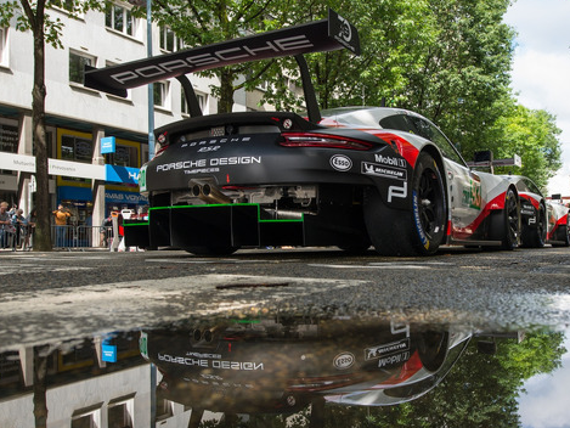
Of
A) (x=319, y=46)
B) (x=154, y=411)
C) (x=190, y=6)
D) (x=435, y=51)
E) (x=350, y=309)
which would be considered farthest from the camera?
(x=435, y=51)

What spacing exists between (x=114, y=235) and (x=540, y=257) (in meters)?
17.4

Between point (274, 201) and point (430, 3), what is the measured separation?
24.6m

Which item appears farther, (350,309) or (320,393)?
(350,309)

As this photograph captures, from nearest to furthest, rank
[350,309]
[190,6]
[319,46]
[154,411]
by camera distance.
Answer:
[154,411]
[350,309]
[319,46]
[190,6]

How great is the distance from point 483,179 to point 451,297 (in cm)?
577

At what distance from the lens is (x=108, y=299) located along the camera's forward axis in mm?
2417

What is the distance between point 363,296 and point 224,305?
552mm

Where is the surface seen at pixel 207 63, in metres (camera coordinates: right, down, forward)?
(-0.64, -1.26, 5.30)

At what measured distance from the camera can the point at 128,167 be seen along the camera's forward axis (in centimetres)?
2684

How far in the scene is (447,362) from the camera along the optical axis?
4.22 feet

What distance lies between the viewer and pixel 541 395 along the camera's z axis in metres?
1.03

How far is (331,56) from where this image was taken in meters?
19.8

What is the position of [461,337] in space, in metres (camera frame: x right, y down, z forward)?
(0.46, 0.32, 1.55)

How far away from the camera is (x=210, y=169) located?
507cm

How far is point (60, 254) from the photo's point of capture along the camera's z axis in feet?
29.1

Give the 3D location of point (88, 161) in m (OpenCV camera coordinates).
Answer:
(-7.77, -2.08, 25.39)

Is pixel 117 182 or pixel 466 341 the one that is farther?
pixel 117 182

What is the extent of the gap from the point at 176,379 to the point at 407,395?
45 cm

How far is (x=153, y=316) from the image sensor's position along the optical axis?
1965 mm

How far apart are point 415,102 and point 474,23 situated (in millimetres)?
5073

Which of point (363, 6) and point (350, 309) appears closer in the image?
point (350, 309)

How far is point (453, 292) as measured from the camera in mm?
2481
